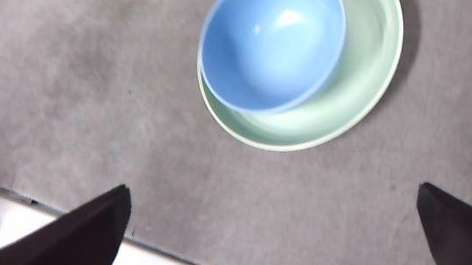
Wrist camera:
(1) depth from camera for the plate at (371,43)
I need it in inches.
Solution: about 13.7 inches
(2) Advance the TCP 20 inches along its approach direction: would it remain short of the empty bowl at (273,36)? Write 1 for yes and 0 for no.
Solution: 0
